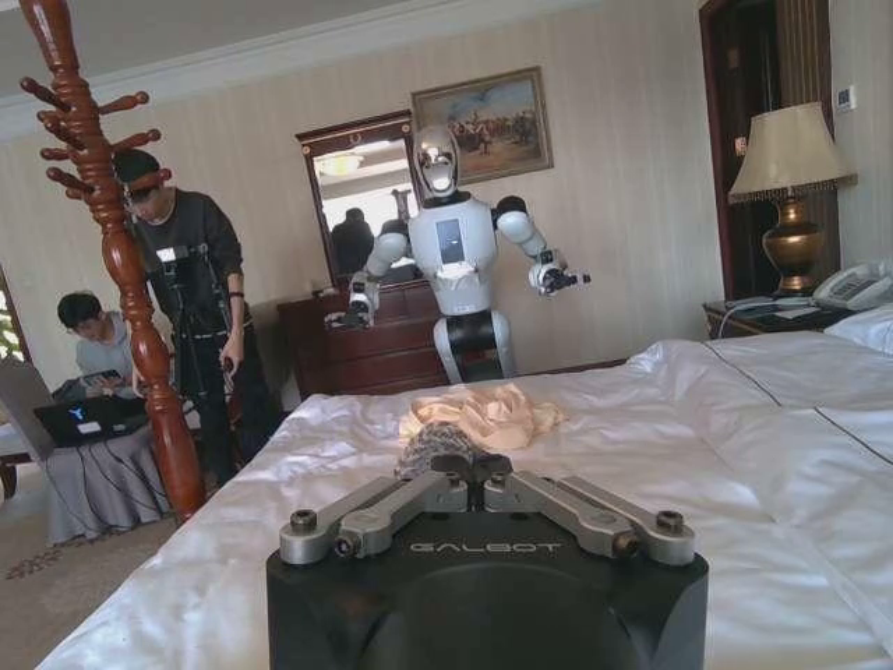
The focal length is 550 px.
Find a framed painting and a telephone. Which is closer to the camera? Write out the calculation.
Framed painting: pixel (482, 126), depth ≈ 342.7 cm
Telephone: pixel (854, 286), depth ≈ 188.5 cm
Depths: 188.5 < 342.7
Closer to the camera: telephone
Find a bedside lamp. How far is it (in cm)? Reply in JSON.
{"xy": [791, 189], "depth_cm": 205.7}
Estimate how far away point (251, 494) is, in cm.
117.2
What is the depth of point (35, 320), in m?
3.95
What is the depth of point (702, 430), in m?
1.08
